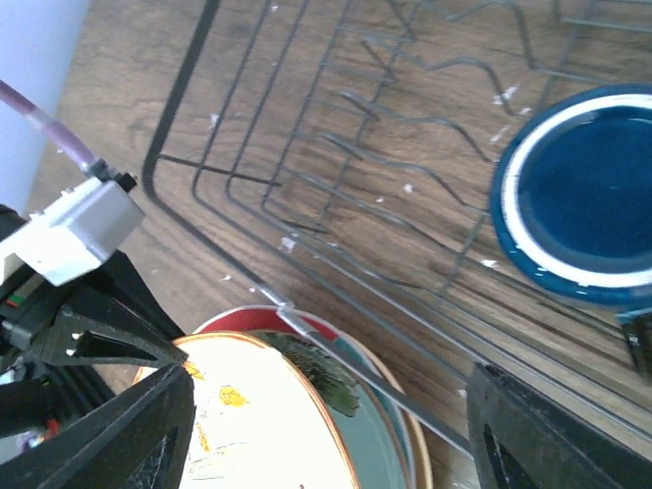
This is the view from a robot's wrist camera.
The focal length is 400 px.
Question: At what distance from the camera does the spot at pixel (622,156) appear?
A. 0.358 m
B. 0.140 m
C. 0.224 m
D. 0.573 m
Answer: B

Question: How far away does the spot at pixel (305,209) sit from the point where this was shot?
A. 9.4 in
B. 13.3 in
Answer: B

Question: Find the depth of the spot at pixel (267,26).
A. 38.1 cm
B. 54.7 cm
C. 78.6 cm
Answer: A

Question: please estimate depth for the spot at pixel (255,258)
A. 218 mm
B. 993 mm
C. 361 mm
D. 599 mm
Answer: C

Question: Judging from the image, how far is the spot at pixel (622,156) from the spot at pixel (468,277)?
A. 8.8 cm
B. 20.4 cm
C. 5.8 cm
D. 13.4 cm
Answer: D

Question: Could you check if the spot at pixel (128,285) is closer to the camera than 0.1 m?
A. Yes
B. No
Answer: B

